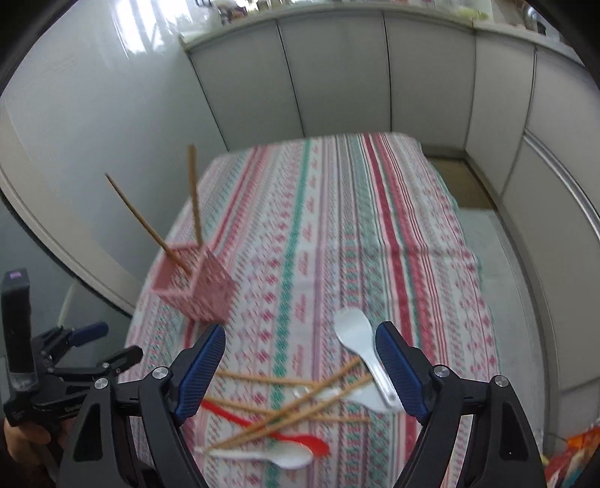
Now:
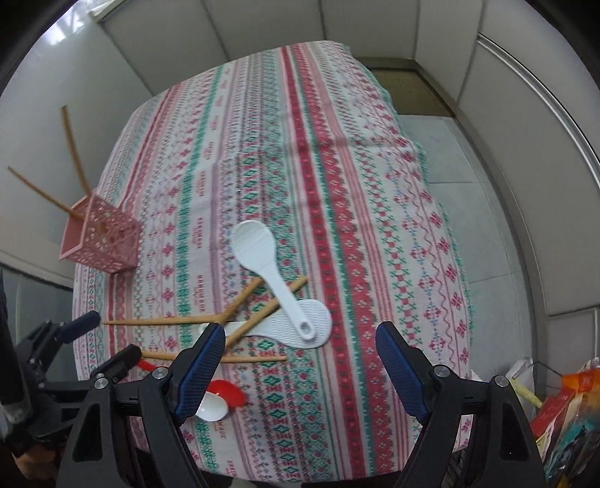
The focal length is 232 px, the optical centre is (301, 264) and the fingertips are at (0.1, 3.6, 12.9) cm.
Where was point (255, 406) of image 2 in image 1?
[334, 456]
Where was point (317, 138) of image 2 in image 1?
[405, 244]
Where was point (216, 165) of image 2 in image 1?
[319, 250]
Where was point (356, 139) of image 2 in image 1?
[435, 249]
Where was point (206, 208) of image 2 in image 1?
[309, 288]
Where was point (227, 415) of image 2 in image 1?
[306, 463]
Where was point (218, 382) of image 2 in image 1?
[304, 436]
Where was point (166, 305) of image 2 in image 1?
[260, 365]
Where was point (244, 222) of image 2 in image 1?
[348, 309]
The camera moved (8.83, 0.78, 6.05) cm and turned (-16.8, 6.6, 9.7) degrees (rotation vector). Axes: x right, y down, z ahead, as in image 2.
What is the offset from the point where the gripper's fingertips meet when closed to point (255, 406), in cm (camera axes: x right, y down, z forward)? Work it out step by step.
Match in image 1: (334, 456)
Lens distortion: too large to triangulate
Estimated depth ≈ 19.6 cm
Right of the camera ≈ -4.5 cm
Down from the camera ≈ 14.1 cm
Offset = (right, down, depth) - fingertips = (-4.5, 14.1, 19.6) - (0.1, 3.6, 12.9) = (-4.6, 10.5, 6.7) cm
Is that point where the fingertips would close? no
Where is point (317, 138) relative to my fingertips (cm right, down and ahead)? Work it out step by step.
Match in image 1: (405, 244)
Lens distortion: too large to triangulate
Estimated depth ≈ 25.4 cm
Right of the camera ≈ 1.9 cm
Down from the camera ≈ -15.4 cm
Offset = (right, down, depth) - fingertips = (1.9, -15.4, 25.4) - (0.1, 3.6, 12.9) = (1.8, -19.0, 12.5) cm
Is that point where the fingertips would close? no
